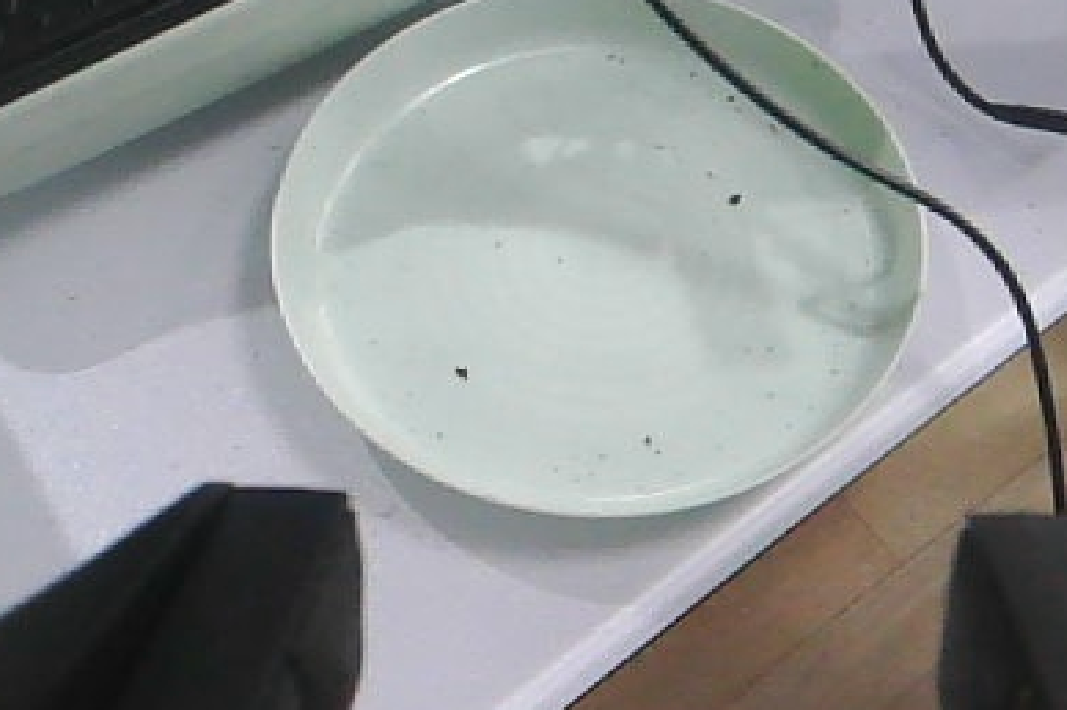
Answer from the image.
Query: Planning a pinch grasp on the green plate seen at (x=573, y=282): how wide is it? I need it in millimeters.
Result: 178 millimeters
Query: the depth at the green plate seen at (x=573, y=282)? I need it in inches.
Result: 15.5 inches
